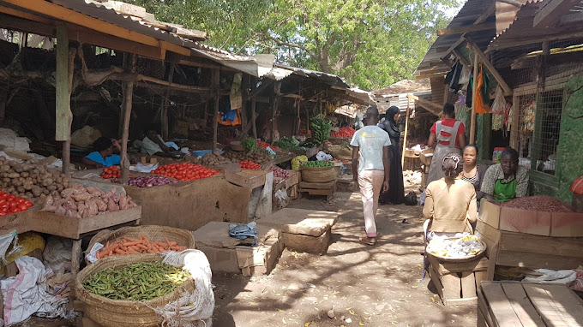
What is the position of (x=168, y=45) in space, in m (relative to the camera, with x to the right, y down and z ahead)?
(-1.72, -1.65, 5.93)

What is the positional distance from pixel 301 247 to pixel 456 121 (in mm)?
3672

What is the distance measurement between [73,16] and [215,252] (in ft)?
10.1

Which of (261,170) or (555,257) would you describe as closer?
(555,257)

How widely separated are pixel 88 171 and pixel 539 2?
671 centimetres

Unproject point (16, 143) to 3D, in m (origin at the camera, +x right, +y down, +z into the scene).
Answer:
(-4.46, -0.33, 6.88)

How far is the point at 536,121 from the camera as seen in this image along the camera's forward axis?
21.6ft

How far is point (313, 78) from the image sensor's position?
41.1ft

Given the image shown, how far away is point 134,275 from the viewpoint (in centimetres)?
383

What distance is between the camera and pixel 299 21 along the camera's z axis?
23109mm

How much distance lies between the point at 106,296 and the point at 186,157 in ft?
18.5

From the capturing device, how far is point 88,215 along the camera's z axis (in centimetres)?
468

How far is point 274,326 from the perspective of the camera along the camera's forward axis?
4195 millimetres

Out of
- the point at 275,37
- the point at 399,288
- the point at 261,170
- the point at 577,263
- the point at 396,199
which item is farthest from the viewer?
the point at 275,37

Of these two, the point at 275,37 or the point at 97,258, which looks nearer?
the point at 97,258

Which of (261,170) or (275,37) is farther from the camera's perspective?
(275,37)

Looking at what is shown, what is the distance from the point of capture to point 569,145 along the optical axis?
5.48 meters

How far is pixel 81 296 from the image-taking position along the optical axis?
337 cm

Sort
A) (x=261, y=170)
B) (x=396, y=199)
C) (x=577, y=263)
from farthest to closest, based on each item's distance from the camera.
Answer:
1. (x=396, y=199)
2. (x=261, y=170)
3. (x=577, y=263)

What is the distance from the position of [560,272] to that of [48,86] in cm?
1025

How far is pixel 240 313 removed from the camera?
14.5ft

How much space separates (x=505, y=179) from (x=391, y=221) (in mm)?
3461

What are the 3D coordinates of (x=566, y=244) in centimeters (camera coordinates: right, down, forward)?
(276, 82, 427)
